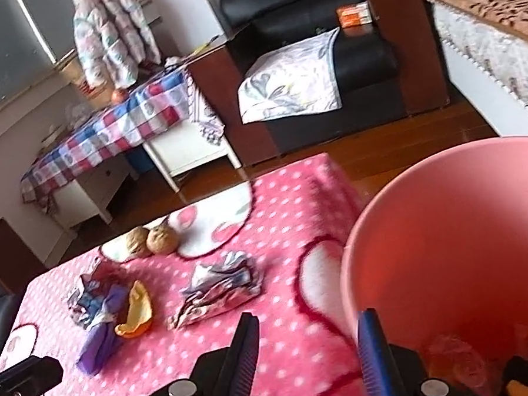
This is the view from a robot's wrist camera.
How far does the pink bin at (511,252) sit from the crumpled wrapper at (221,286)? 25.3 centimeters.
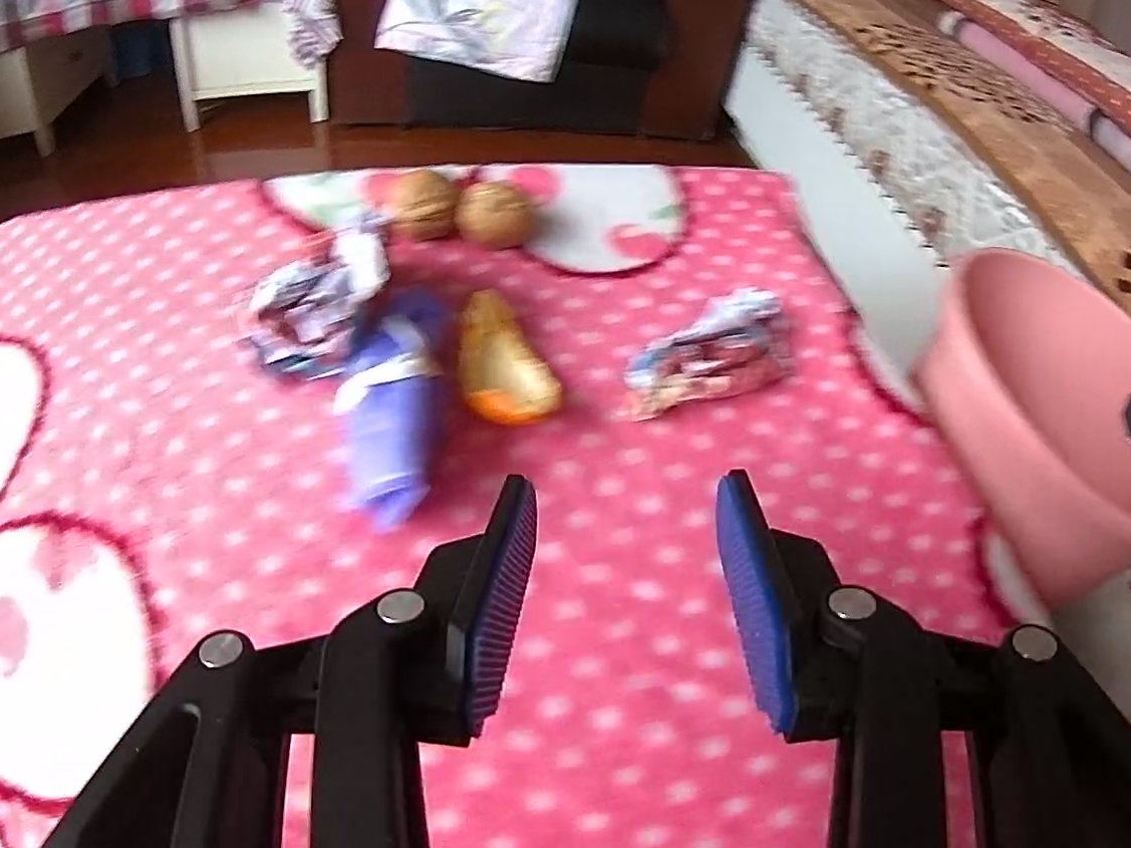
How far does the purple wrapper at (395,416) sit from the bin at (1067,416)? 44.9 centimeters.
